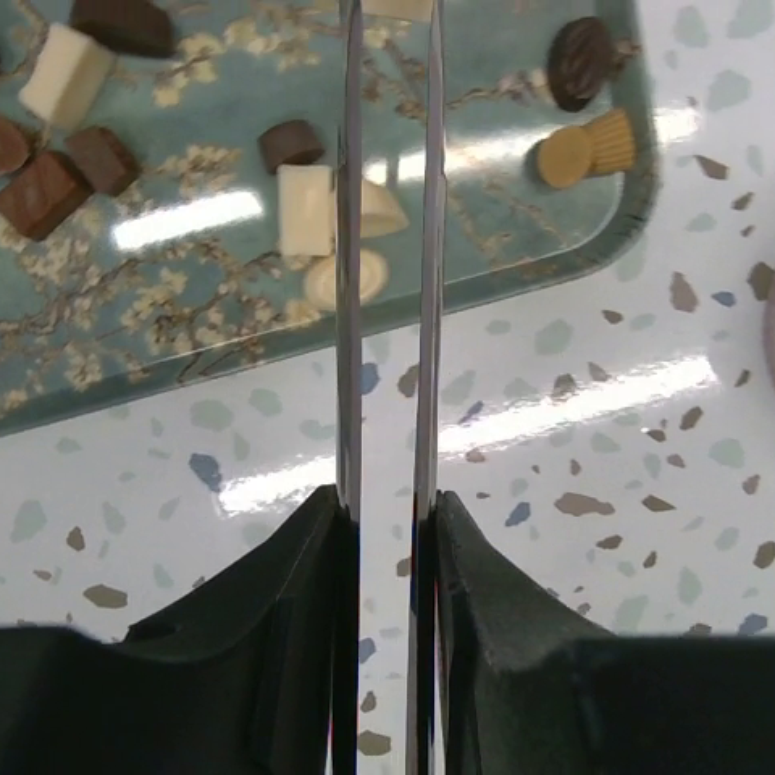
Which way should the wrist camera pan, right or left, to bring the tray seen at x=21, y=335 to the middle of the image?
Left
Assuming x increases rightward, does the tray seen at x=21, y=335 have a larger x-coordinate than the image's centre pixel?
No
